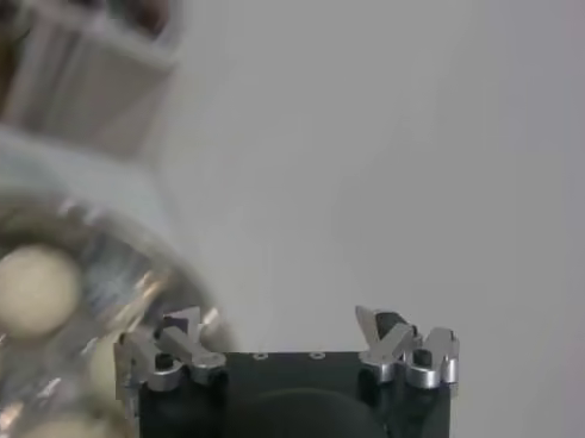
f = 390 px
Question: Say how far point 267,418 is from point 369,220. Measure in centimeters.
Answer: 40.4 cm

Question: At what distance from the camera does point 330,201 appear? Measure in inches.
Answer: 21.8 in

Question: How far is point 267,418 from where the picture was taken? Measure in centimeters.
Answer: 12.5 cm

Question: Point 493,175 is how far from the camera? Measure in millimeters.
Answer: 436 mm

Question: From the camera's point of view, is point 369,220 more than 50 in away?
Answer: no

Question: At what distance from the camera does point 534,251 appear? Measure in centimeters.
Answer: 39.9 cm

